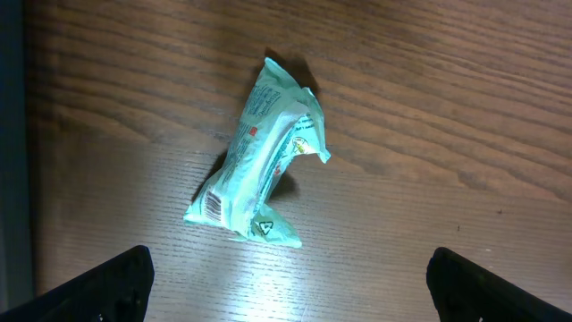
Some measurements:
**Question:** Determine the lateral and vertical displacement of the end effector required to align it with the green packet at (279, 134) in the end effector's frame. (in cm)
**Answer:** Left: 0.5 centimetres; up: 1.2 centimetres.

**Question:** How much do the fingers need to go left or right to get in line with the barcode in cm?
**Answer:** Left: 4.8 centimetres.

**Question:** Would moving the gripper 4 centimetres in its pointing direction leave it still before the green packet? Return a boolean.
**Answer:** True

